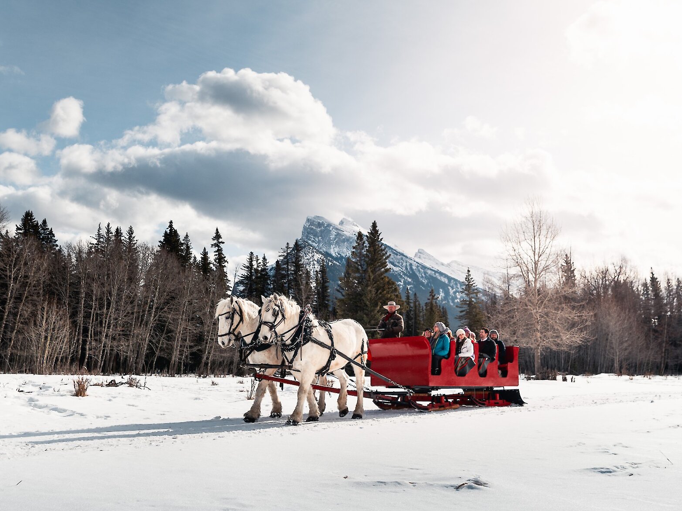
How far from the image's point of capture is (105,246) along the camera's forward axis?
147ft

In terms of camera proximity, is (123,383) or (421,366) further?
(123,383)

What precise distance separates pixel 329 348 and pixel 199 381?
1163 centimetres

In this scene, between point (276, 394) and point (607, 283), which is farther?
point (607, 283)

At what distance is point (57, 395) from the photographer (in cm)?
1178

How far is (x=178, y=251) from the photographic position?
5569cm

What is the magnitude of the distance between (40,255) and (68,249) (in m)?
3.04

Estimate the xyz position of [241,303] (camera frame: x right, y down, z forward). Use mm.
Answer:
(-1667, 813, 8771)

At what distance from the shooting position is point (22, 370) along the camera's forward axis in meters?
29.4

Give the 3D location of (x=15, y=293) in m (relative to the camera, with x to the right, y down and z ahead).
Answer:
(-21.14, 2.47, 34.14)

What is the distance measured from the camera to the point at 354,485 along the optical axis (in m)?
3.74

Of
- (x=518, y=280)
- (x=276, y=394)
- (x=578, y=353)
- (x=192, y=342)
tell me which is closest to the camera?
(x=276, y=394)

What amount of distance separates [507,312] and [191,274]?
2489cm

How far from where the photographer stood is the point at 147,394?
13.3 metres

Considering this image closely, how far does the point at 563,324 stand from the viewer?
97.3ft

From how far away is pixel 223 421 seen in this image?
9.19 m

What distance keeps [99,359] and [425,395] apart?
100 ft

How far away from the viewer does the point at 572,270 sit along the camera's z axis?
51.8 m

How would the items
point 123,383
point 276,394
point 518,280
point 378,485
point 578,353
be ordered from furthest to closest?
point 578,353, point 518,280, point 123,383, point 276,394, point 378,485

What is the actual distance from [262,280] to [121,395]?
1887 inches

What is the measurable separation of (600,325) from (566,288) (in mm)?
23165

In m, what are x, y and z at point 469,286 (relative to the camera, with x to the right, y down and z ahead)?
(18.77, 4.55, 75.46)

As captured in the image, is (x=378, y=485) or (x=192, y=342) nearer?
(x=378, y=485)
